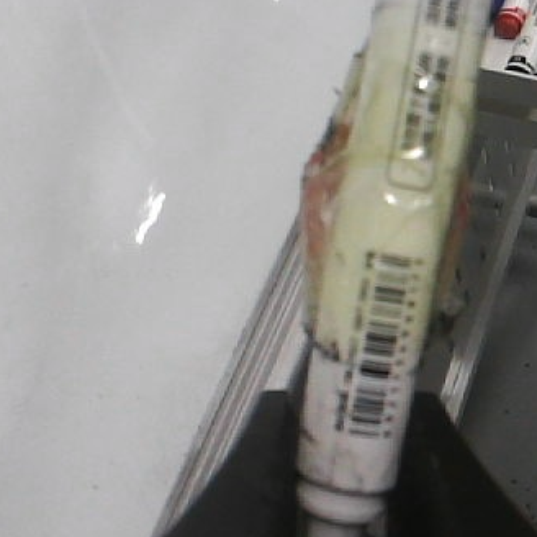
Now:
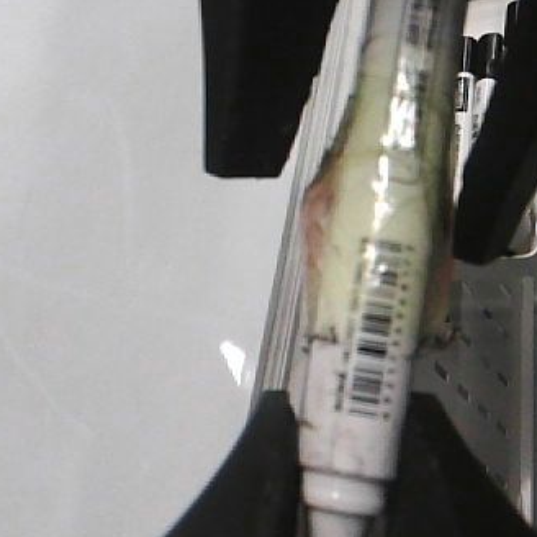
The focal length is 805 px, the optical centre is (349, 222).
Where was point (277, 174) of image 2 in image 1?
moved
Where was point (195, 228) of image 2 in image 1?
out of view
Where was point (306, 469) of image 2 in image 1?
moved
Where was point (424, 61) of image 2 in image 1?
moved
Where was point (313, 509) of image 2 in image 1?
moved
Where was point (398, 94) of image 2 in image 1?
moved
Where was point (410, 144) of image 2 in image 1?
moved
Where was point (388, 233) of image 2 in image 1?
moved
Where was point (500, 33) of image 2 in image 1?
out of view
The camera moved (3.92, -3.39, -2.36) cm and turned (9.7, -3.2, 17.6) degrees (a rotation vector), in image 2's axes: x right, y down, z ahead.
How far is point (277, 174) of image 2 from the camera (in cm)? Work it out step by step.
In image 1: it moved, so can't triangulate
Depth ≈ 13.3 cm
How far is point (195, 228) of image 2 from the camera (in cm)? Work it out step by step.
In image 1: out of view, so can't triangulate
Depth ≈ 28.8 cm
